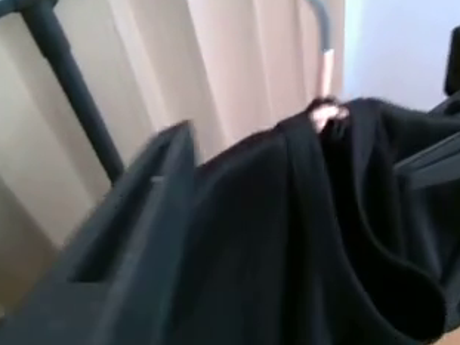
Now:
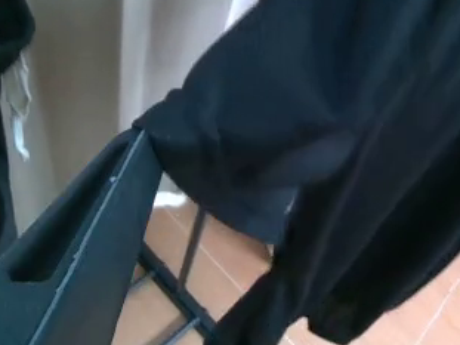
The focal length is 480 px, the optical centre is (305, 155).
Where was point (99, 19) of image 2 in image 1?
[33, 251]
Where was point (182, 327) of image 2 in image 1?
out of view
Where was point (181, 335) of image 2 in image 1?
out of view
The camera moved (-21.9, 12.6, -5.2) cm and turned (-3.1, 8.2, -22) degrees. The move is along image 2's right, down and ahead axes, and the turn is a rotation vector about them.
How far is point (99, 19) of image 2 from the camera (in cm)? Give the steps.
In image 1: (33, 251)
Lens distortion: small
Corrected for the turn = (33, 251) rotated by (3.1, -8.2, 22) degrees = (-77, 100)
Shift in x = -77 - 99 = -176 px
Pixels from centre = -77 - 305 = -382 px
Depth = (focal length * move right - pixels from centre * move ahead) / shift = (480 * (-21.9) - (-382) * (-5.2)) / (-176) = (-10512 - 1986.4) / (-176) = -12498.4 / (-176) = 71.0 cm
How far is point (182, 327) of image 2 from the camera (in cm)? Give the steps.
In image 1: out of view, so can't triangulate
Depth ≈ 115.8 cm
